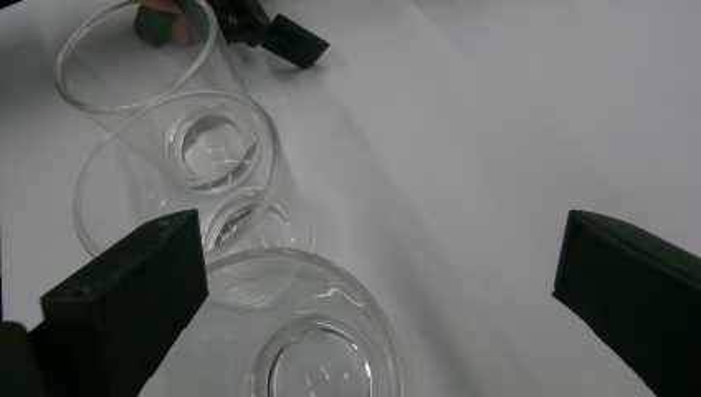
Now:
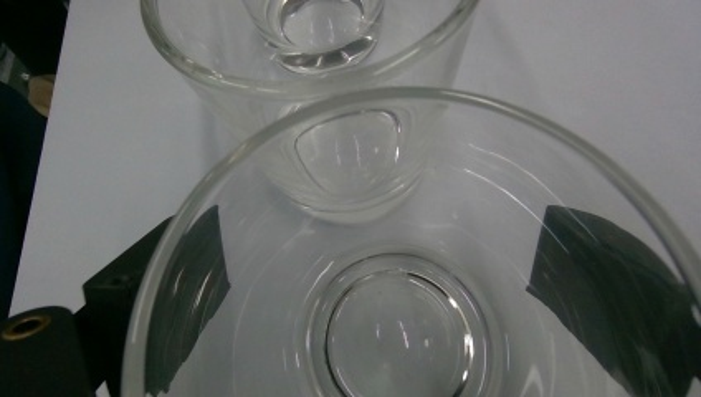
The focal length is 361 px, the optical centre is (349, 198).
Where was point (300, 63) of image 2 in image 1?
[211, 186]
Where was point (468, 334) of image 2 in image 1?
[371, 360]
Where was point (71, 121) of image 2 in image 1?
[23, 282]
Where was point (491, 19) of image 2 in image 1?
[342, 113]
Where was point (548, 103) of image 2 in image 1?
[393, 170]
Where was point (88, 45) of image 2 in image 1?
[23, 210]
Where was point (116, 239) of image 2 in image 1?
hidden
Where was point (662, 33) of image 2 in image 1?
[457, 99]
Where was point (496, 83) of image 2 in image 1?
[355, 163]
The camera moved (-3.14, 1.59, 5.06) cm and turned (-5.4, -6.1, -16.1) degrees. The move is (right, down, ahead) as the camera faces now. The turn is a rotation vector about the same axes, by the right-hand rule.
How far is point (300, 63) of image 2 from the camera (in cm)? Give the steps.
In image 1: (211, 186)
Lens distortion: small
With the camera's turn undone = (211, 186) rotated by (5.4, 6.1, 16.1) degrees = (265, 121)
Shift in y = 121 - 63 = 58 px
Pixels from centre = 121 - 198 = -77 px
Depth = (focal length * move down - pixels from centre * move ahead) / shift = (361 * 1.59 - (-77) * 5.06) / 58 = (573.99 - (-389.62)) / 58 = 963.61 / 58 = 16.6 cm
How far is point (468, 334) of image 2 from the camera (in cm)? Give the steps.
In image 1: (371, 360)
Lens distortion: small
With the camera's turn undone = (371, 360) rotated by (5.4, 6.1, 16.1) degrees = (368, 327)
Shift in x = 368 - 468 = -100 px
Pixels from centre = 368 - 349 = 19 px
Depth = (focal length * move right - pixels from centre * move ahead) / shift = (361 * (-3.14) - 19 * 5.06) / (-100) = (-1133.54 - 96.14) / (-100) = -1229.68 / (-100) = 12.3 cm
